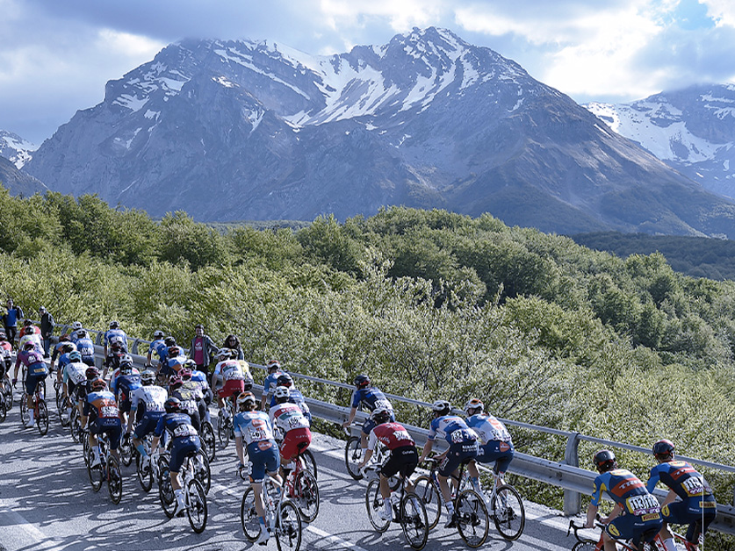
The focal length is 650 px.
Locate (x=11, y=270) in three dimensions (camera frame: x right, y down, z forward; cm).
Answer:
(-2358, -31, 4343)

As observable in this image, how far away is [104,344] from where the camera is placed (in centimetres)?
2163

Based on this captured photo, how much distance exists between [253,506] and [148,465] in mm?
3101

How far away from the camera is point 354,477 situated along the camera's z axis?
42.0 feet

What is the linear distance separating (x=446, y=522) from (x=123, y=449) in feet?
21.0

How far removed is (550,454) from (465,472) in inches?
319

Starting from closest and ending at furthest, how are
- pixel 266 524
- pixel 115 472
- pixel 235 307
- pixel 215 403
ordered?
pixel 266 524 < pixel 115 472 < pixel 215 403 < pixel 235 307

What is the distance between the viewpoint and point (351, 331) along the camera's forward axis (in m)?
25.2

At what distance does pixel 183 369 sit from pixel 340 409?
347cm

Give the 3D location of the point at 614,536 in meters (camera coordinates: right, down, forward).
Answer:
(2.93, 3.11, 7.74)

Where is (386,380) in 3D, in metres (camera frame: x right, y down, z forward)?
(0.64, 3.49, 21.67)

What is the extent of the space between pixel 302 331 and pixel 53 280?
22770mm

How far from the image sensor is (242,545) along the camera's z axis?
958 cm

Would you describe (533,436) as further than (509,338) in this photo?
No

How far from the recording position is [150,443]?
38.9 feet

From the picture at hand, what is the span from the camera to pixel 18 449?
14391 millimetres

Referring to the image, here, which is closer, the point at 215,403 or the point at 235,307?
the point at 215,403

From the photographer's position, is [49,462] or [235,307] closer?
[49,462]

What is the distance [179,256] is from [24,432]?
59.2 m

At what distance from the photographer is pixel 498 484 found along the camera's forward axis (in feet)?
31.8

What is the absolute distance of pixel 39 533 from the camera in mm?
9976

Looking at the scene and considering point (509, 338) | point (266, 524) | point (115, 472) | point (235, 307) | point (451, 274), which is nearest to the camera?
point (266, 524)

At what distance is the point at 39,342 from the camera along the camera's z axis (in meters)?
16.7
